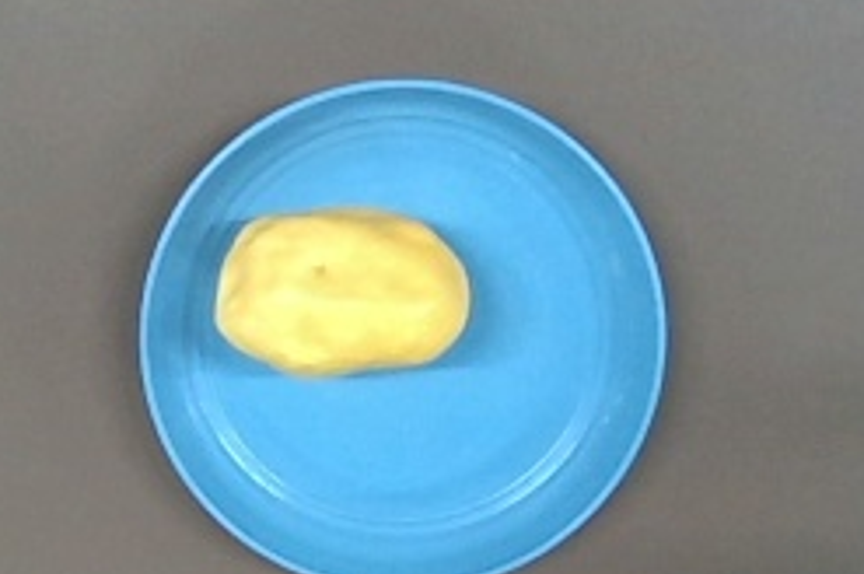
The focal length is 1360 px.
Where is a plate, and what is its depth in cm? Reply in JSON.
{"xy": [432, 477], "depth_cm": 54.6}
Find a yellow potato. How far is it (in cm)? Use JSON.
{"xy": [337, 292], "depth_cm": 47.7}
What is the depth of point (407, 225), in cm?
49.0
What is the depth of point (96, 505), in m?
0.556
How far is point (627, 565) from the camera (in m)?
0.555
